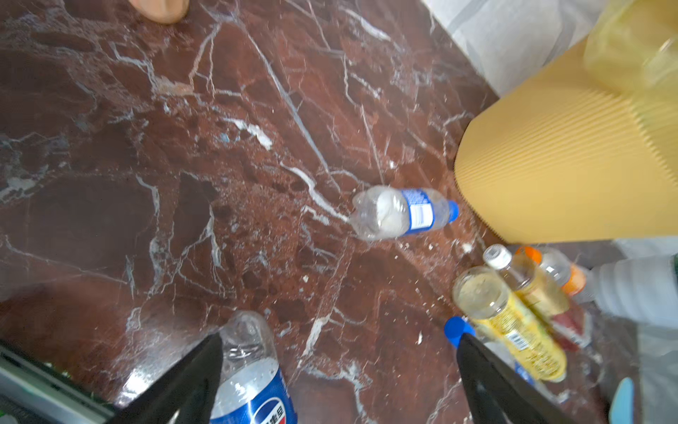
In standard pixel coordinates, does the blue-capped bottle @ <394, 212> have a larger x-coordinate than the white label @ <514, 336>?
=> no
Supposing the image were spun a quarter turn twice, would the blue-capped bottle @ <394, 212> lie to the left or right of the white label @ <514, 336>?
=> right
